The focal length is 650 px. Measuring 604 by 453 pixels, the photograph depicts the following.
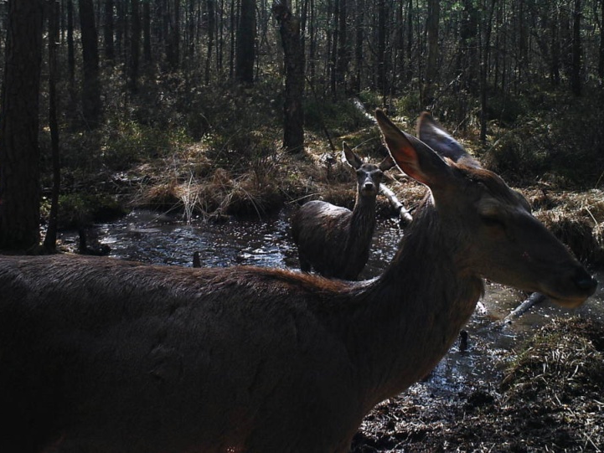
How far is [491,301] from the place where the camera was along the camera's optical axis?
9.01m

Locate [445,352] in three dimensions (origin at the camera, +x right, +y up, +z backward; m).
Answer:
(0.70, -0.61, -3.15)

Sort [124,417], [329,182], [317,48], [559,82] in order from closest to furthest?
[124,417], [329,182], [559,82], [317,48]

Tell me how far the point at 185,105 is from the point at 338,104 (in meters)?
6.08

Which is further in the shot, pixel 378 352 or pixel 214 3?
pixel 214 3

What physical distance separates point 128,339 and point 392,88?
89.7 ft

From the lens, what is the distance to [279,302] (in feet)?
9.88

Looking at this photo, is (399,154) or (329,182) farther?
(329,182)

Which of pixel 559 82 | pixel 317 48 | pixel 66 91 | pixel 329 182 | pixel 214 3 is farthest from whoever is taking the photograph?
pixel 214 3

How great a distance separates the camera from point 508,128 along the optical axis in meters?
21.5

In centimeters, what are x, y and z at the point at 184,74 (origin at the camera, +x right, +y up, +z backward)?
(-462, 597, -2559)

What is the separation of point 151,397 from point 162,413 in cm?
8

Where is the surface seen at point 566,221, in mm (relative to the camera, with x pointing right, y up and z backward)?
(4574, 87, -11140)

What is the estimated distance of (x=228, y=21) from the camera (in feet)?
194

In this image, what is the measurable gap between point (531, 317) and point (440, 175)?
5942 millimetres

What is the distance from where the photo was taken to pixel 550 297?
2943mm

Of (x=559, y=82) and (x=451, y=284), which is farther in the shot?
(x=559, y=82)

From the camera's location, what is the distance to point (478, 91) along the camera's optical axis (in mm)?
25821

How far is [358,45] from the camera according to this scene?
3100 cm

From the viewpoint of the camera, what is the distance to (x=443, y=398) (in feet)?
20.0

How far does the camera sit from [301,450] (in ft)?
8.98

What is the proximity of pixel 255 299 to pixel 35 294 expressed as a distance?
937 millimetres

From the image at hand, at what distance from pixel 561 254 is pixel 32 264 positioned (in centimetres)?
237
